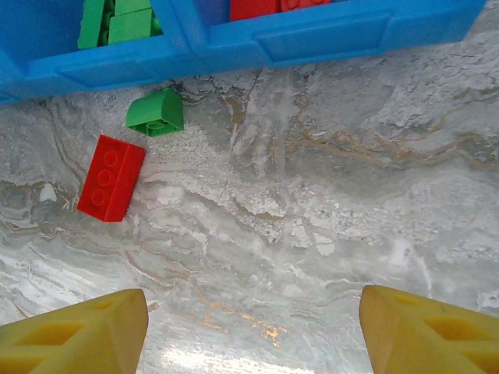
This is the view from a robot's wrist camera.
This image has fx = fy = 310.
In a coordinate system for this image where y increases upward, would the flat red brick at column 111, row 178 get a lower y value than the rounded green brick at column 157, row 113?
yes
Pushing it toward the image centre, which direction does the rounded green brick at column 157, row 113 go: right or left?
right
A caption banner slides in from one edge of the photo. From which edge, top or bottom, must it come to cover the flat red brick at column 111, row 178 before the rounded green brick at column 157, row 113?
bottom
